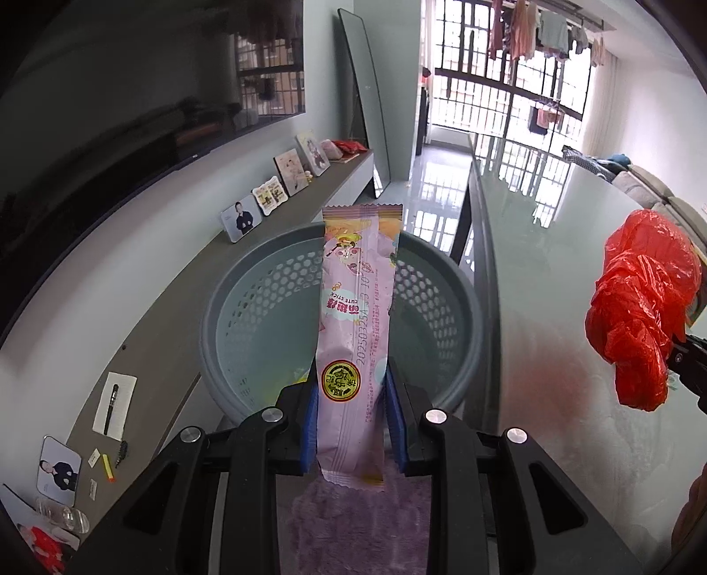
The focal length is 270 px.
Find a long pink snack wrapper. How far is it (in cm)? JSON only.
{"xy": [358, 318], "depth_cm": 10.4}
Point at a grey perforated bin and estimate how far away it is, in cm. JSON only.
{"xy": [247, 283], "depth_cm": 28.3}
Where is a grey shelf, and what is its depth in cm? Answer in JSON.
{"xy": [185, 283], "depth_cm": 70.6}
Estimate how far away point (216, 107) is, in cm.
58.2
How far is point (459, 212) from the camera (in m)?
1.83
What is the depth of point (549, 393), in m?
0.14
